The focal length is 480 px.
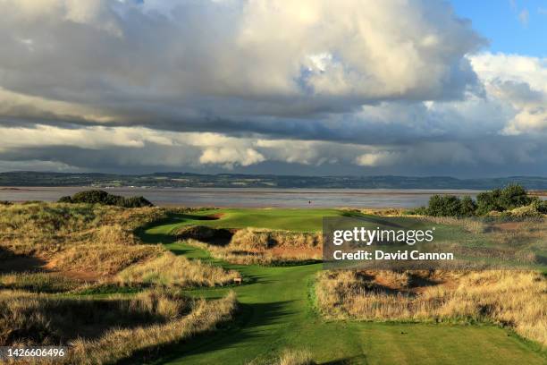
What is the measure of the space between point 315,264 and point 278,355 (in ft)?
51.6

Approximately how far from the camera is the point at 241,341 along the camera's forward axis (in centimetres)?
1136

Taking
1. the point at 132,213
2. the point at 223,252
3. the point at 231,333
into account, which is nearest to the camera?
the point at 231,333

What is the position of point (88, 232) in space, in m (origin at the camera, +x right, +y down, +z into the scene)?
(-14.09, 3.77, 36.28)

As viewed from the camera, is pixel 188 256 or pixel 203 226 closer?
pixel 188 256

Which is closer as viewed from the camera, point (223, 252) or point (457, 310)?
point (457, 310)

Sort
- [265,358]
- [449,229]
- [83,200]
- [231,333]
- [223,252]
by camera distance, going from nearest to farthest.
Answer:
1. [265,358]
2. [231,333]
3. [223,252]
4. [449,229]
5. [83,200]

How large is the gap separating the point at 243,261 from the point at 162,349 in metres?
14.8

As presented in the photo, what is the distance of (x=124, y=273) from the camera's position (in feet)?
76.6

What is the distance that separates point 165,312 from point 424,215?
151 feet

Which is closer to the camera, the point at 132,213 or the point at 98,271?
the point at 98,271

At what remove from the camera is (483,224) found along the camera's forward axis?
127 feet

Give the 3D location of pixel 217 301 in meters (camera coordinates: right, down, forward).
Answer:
(-1.78, 3.80, 15.23)

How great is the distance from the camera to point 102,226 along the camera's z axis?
3869cm

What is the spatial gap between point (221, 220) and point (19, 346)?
110 ft

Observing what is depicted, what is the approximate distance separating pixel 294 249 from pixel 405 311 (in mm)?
21126

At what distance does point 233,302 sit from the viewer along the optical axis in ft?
48.8

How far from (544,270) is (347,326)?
1388cm

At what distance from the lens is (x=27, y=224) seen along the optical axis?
39.1m

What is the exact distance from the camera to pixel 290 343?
1096 cm

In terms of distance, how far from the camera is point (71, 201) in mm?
66062

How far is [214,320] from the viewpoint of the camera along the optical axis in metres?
12.8

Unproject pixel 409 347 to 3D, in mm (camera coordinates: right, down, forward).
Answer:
(2973, 3596, 10414)
